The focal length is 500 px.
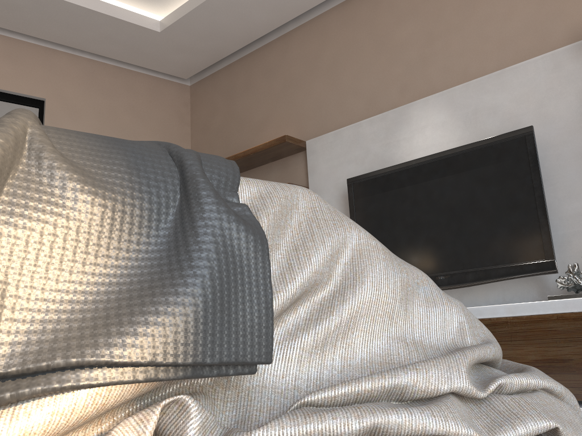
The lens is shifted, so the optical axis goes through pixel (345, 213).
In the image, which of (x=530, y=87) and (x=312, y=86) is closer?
(x=530, y=87)

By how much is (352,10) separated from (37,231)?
3280 millimetres

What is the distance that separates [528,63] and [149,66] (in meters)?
2.96

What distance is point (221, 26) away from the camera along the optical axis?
11.8 feet

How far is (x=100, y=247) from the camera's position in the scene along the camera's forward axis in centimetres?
42

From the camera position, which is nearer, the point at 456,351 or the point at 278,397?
the point at 278,397

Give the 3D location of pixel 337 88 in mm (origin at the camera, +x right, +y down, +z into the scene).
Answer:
(-53, -836, 3348)

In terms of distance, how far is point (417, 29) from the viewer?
302cm

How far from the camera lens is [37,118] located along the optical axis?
470mm

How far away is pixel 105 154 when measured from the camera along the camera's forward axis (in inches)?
18.8

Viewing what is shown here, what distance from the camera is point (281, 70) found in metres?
3.71

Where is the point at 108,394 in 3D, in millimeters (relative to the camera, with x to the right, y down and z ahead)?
(-177, 136, 372)

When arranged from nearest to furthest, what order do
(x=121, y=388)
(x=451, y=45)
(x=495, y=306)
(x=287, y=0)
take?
(x=121, y=388)
(x=495, y=306)
(x=451, y=45)
(x=287, y=0)

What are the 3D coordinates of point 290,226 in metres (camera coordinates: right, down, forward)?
(-0.07, 0.02, 0.61)

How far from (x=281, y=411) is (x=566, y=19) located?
2.58m

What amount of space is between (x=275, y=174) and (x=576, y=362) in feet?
7.80

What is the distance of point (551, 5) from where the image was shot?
2.54m

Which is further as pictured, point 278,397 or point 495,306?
point 495,306

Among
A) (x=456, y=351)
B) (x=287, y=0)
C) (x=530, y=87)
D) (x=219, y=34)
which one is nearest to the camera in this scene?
(x=456, y=351)

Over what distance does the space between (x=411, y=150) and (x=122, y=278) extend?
2.57 metres

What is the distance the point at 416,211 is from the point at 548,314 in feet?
3.01

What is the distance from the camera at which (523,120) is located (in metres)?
2.51

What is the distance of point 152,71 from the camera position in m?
4.19
